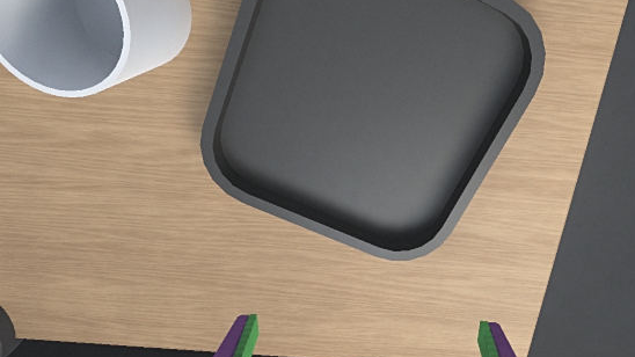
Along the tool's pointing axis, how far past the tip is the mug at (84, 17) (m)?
approximately 0.24 m
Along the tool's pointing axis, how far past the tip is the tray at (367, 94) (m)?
approximately 0.24 m
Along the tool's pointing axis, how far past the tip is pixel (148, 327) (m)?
approximately 0.24 m
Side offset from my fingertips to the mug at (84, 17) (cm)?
left by 18 cm
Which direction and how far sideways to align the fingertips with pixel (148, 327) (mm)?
left by 186 mm
